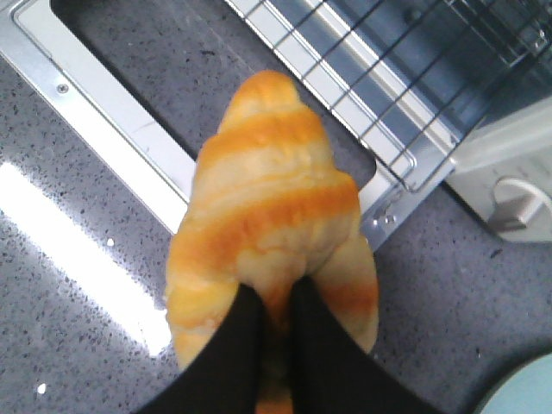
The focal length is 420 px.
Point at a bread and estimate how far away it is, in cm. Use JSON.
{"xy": [272, 217], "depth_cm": 11.2}
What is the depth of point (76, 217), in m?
0.280
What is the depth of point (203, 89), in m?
0.304
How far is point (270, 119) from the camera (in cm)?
12.7
